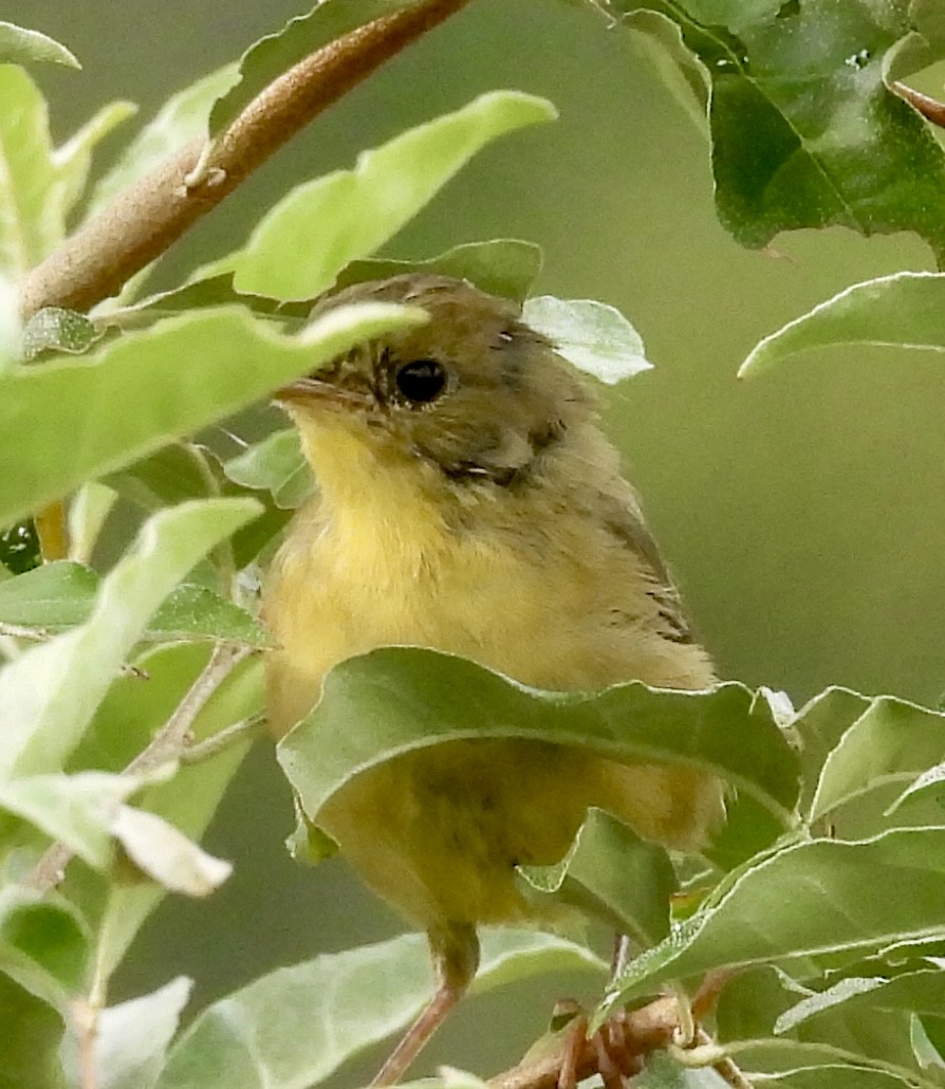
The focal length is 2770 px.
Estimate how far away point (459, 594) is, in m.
0.360
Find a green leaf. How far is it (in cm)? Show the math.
Pixel: (508, 708)
Edges: (308, 717), (783, 738)
Apparent size = sqrt((783 - 308)^2 + (738 - 717)^2) = 475 px
Actual size: about 4.9 cm
Depth = focal length * actual size / apparent size = 2770 * 4.9 / 475 = 28.6 cm
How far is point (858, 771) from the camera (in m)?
0.287
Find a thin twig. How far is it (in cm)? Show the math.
Pixel: (153, 752)
Edges: (36, 888), (243, 647)
Apparent size = sqrt((243 - 36)^2 + (888 - 647)^2) = 318 px
Actual size: about 3.9 cm
Depth = focal length * actual size / apparent size = 2770 * 3.9 / 318 = 34.0 cm
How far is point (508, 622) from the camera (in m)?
0.356
